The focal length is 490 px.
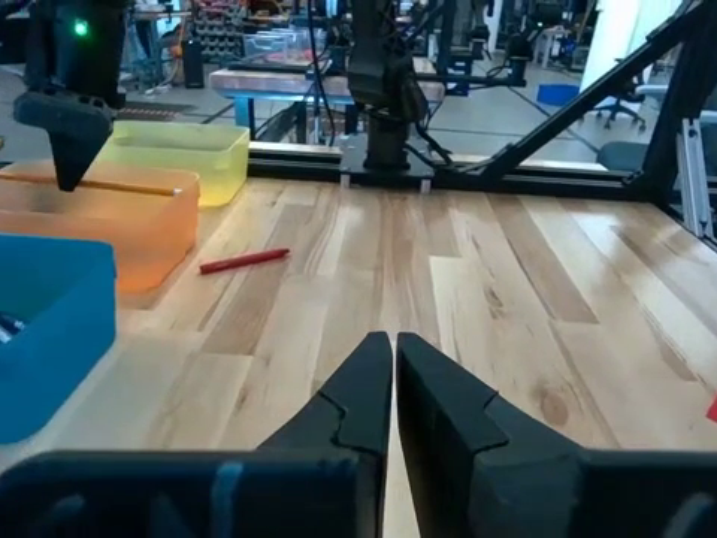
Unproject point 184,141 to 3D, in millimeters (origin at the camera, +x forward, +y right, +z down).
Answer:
(623, -225, -165)

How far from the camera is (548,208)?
0.615m

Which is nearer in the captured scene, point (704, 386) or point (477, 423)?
point (477, 423)

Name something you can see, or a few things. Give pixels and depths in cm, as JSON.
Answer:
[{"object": "orange pencil", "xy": [114, 183], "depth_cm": 48.5}]

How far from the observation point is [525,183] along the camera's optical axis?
64.9cm

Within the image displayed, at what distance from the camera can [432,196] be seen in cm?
63.4

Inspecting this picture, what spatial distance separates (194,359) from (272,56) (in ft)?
5.934

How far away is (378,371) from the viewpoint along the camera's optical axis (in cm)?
8.3

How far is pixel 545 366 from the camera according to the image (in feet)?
1.113

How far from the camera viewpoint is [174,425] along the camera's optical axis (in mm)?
275

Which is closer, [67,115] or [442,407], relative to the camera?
[442,407]

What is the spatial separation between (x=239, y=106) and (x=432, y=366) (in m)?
1.729

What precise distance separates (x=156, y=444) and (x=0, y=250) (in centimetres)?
19.2

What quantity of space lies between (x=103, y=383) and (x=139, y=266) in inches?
4.56

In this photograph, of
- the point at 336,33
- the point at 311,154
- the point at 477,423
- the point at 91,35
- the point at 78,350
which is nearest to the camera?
the point at 477,423

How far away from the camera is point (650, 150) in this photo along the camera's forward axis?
63.3cm

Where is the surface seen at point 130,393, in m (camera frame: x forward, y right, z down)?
(0.295, -0.140, 0.077)

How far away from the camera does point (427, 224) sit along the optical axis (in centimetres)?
54.9
